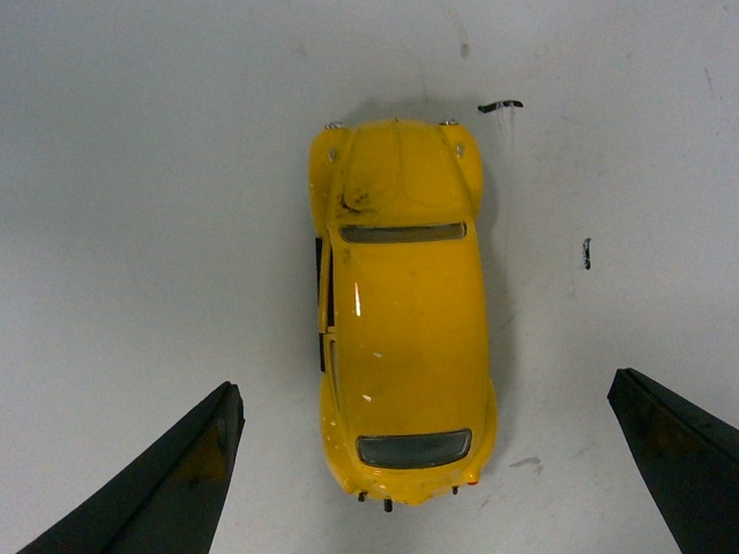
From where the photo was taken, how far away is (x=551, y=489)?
141mm

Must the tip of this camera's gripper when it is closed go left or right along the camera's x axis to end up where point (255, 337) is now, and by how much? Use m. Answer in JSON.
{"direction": "left", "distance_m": 0.041}

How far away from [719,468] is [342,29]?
0.145 m

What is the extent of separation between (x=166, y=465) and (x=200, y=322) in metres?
0.065

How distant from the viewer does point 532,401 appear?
14.4 cm

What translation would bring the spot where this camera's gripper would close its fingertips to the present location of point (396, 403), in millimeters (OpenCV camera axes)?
(-2, 4, 2)

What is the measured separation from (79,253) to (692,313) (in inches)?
7.59

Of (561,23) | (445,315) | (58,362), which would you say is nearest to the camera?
(445,315)

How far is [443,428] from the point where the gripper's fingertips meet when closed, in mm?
15

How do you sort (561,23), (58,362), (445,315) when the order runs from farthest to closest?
1. (561,23)
2. (58,362)
3. (445,315)

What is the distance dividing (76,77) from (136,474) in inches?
4.88

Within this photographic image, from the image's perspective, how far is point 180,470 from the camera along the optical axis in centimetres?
7.3

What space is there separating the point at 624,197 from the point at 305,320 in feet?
0.357

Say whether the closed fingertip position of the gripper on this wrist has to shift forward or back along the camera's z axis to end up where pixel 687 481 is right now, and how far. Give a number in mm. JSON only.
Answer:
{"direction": "back", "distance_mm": 22}

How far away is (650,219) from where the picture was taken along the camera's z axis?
14.8 centimetres

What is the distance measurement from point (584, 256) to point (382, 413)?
87mm

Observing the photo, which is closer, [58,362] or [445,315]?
[445,315]

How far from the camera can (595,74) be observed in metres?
0.150

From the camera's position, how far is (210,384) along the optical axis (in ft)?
0.430

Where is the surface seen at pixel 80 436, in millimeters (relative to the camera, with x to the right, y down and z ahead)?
(-82, 43, 128)

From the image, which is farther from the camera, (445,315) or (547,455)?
(547,455)

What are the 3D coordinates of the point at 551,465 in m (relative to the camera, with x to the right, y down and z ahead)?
(0.056, 0.057, 0.142)

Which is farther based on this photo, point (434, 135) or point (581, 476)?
point (581, 476)

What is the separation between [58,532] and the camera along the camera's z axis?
2.41 inches

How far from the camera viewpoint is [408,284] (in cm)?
10.4

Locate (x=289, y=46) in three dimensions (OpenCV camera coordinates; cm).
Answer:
(-2.5, -7.3, 14.1)

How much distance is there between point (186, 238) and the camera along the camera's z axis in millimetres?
134
